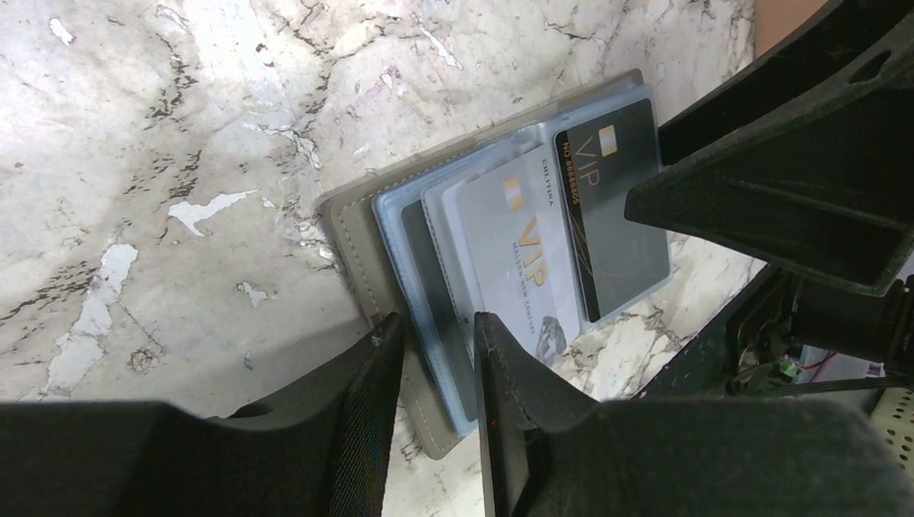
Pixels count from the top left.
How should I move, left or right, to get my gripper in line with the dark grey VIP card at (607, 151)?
Right, judging by the image.
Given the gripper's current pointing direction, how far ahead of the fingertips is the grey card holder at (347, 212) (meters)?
I'd say 0.021 m.
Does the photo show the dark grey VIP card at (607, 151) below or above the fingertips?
The dark grey VIP card at (607, 151) appears above the fingertips in the photo.
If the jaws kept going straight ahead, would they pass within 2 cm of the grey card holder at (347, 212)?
No
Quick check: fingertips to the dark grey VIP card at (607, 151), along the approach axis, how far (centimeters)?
7.5 cm or so.
